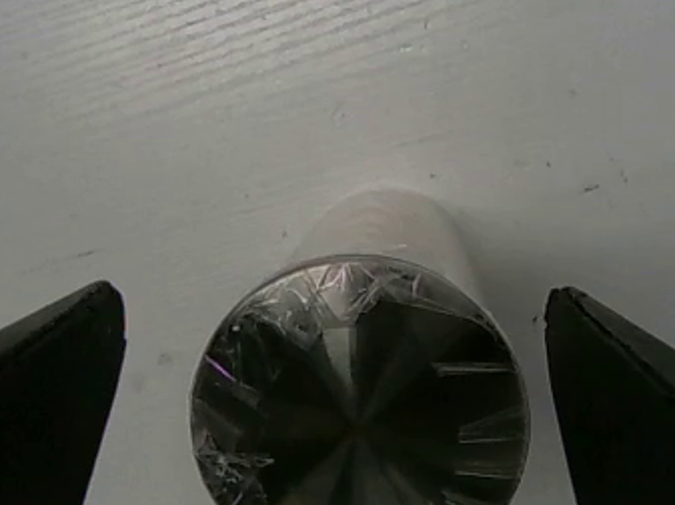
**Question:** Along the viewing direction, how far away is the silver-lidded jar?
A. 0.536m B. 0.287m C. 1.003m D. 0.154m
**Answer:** D

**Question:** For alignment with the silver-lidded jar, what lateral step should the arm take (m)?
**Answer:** 0.005m right

